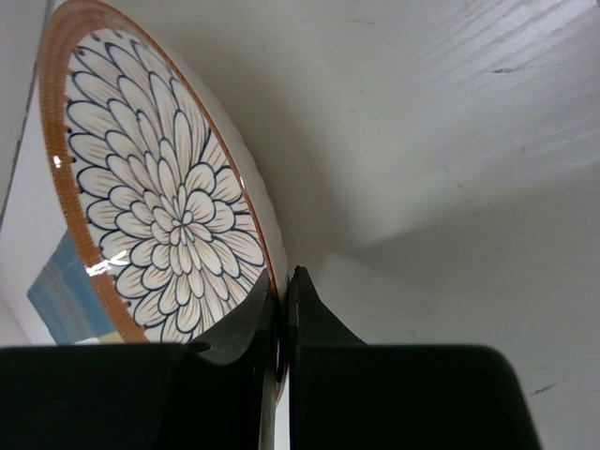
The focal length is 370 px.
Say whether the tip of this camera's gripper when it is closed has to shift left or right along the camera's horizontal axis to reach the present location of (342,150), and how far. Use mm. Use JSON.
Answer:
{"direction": "right", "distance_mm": 20}

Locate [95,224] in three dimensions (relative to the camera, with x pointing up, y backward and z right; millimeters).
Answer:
(2, -249, -140)

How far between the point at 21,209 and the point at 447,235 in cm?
44.0

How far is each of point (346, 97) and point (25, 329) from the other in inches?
29.48

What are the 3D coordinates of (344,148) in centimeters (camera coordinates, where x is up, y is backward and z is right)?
(2.8, -13.3, 1.5)

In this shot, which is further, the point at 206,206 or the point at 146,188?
the point at 146,188

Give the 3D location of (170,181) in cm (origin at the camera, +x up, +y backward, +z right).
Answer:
(2.5, -20.3, -7.2)

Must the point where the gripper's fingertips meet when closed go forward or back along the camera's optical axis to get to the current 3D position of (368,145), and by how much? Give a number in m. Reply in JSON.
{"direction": "back", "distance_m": 0.022}

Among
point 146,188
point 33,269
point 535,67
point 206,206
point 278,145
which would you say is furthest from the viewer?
point 33,269

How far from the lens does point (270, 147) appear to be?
0.153 m

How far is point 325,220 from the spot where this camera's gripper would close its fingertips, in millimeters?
27

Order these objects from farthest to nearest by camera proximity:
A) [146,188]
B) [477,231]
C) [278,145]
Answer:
[146,188], [278,145], [477,231]

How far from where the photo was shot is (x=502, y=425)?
0.029 m

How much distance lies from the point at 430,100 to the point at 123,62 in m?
0.150

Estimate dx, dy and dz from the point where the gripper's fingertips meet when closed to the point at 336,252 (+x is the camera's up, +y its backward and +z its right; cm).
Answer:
(0.9, -0.5, 1.9)

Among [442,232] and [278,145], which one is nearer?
[442,232]

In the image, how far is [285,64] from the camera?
0.134 meters

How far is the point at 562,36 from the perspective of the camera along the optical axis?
0.088 metres

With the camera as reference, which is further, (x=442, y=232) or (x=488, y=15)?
(x=442, y=232)

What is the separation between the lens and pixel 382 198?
0.132 metres

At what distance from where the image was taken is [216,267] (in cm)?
19.8

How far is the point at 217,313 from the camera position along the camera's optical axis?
21.1 centimetres

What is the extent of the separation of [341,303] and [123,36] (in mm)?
156

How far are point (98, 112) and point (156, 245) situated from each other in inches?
3.30

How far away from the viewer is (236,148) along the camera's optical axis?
0.119 m

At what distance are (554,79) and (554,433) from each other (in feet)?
0.388

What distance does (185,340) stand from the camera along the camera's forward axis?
0.229 m
